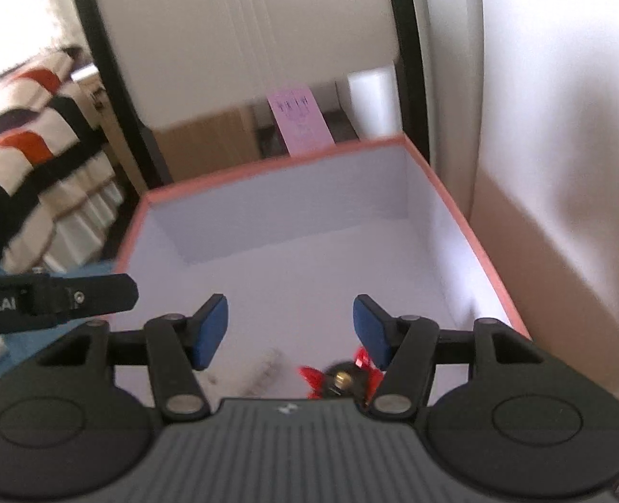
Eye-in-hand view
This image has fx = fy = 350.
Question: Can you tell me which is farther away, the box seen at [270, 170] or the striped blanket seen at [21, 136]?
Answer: The striped blanket is further away.

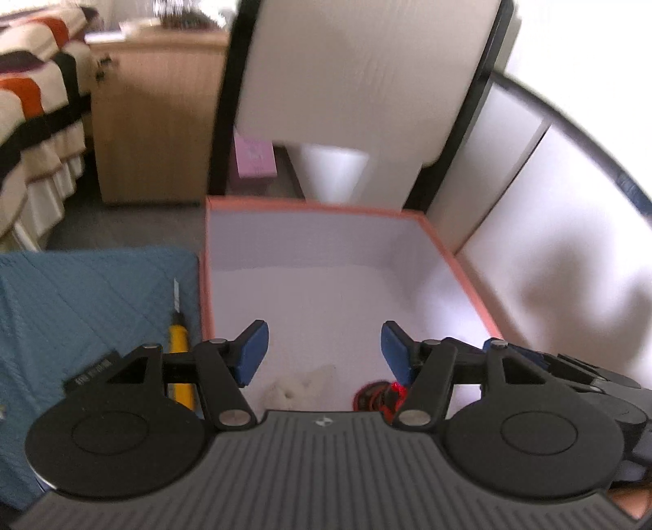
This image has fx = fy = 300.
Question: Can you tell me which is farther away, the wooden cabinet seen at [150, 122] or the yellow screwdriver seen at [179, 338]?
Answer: The wooden cabinet is further away.

